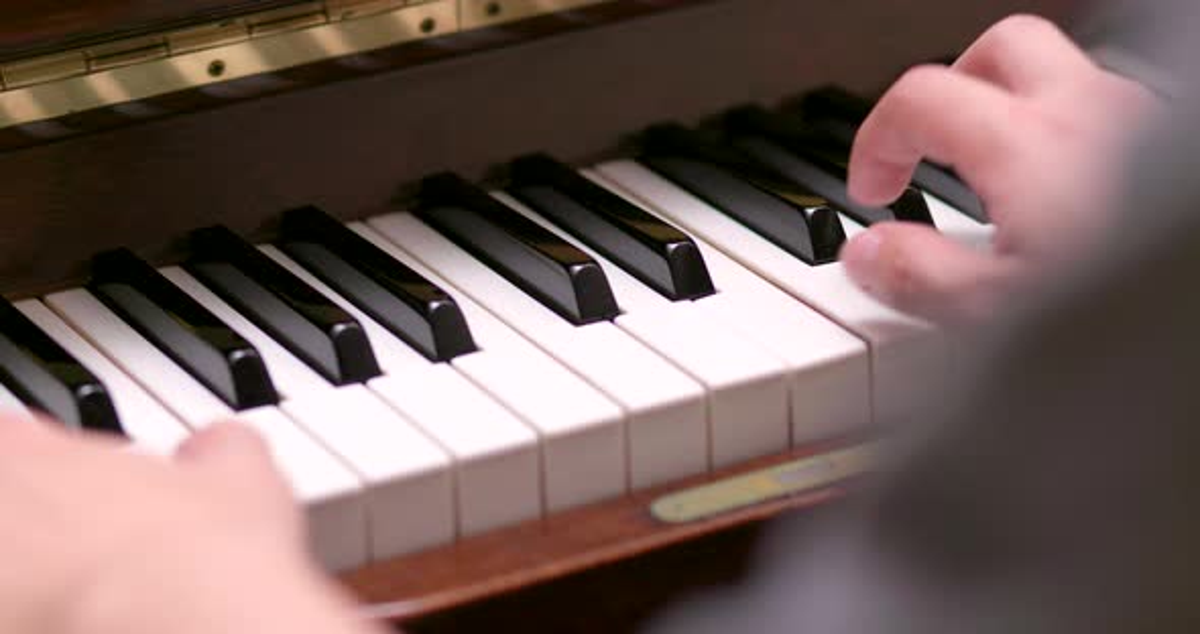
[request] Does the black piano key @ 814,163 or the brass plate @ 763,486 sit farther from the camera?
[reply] The black piano key.
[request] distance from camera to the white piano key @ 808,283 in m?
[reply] 0.971m.
